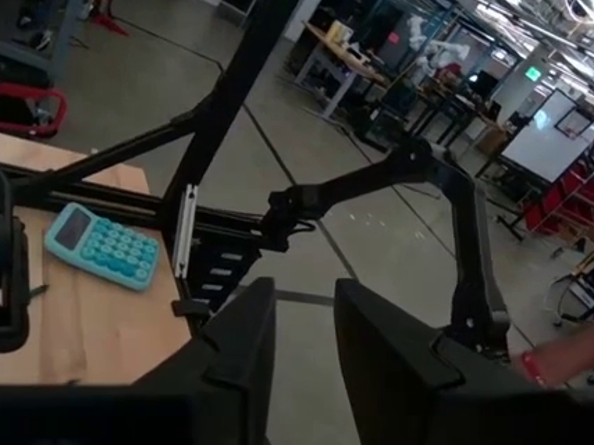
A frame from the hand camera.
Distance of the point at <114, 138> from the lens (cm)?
Approximately 257.3cm.
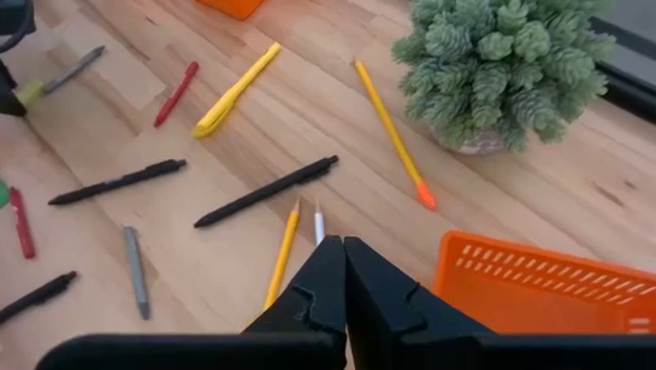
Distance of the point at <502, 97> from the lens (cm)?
Approximately 27.1cm.
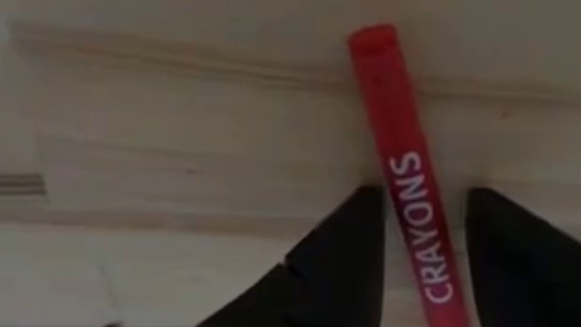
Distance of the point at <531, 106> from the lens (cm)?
Approximately 9.7cm.
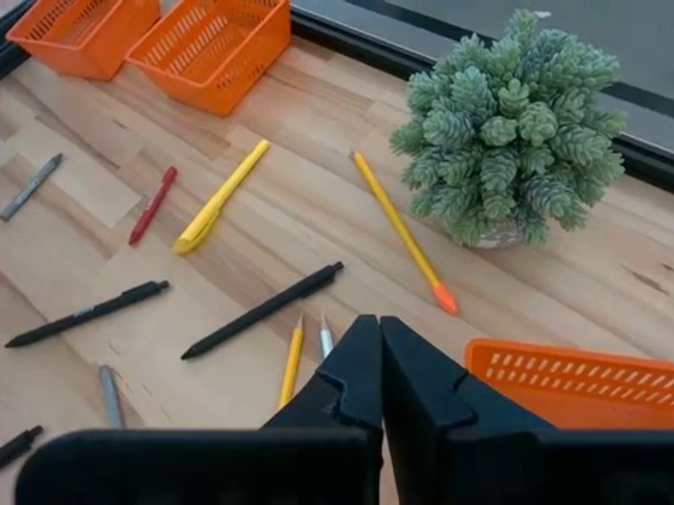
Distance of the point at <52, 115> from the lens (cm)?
Approximately 52.0cm.
